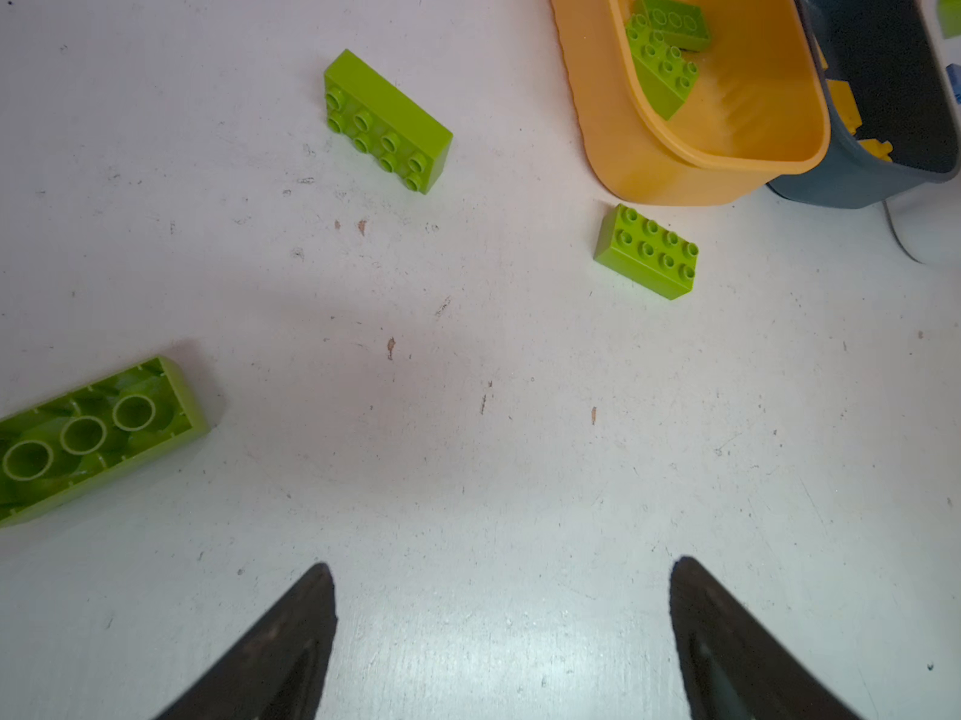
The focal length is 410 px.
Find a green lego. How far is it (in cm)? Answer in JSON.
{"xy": [28, 462], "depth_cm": 14.3}
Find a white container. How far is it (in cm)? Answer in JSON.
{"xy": [956, 222], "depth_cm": 34.1}
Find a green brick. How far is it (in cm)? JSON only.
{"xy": [641, 250], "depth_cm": 25.0}
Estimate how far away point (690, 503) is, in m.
0.253
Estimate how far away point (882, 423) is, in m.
0.328
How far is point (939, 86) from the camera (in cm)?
33.6
